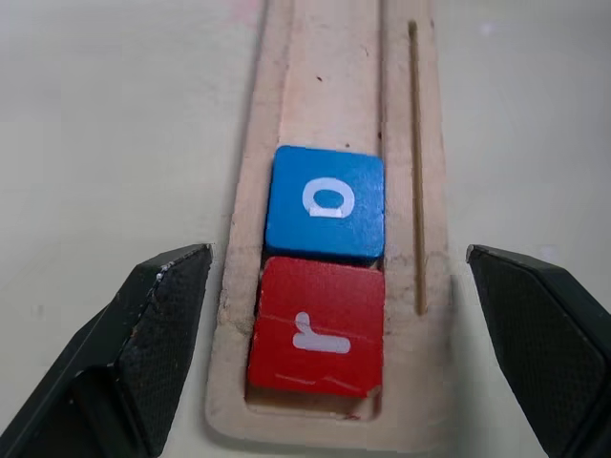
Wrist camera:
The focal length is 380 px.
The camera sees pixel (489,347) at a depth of 10.0 cm.
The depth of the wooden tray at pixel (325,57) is 12.7 cm.
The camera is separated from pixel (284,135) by 11.4 cm.
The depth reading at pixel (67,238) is 9.5 cm.
